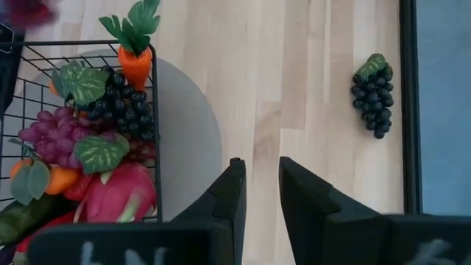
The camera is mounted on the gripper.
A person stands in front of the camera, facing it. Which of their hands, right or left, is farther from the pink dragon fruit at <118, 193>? left
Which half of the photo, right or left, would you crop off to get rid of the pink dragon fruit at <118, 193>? left
